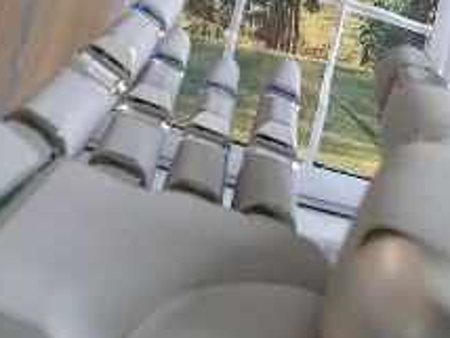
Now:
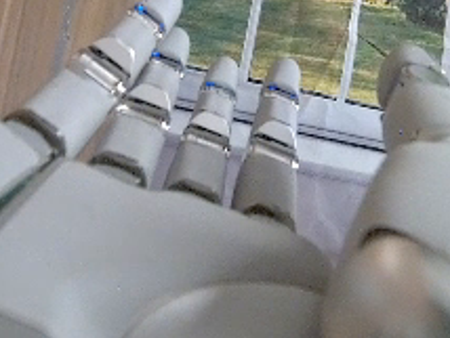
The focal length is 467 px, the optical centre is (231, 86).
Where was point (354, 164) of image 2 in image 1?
[322, 230]
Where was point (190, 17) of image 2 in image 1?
hidden
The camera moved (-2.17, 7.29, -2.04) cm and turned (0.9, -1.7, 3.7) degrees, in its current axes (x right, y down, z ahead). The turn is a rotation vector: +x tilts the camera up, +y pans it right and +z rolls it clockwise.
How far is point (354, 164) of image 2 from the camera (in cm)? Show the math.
Same point in image 1: (322, 230)
Lens distortion: small, but non-square pixels can throw off triangulation
Depth ~ 58.9 cm
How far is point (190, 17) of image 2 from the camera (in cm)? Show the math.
Same point in image 1: hidden, so can't triangulate
Depth ~ 57.9 cm
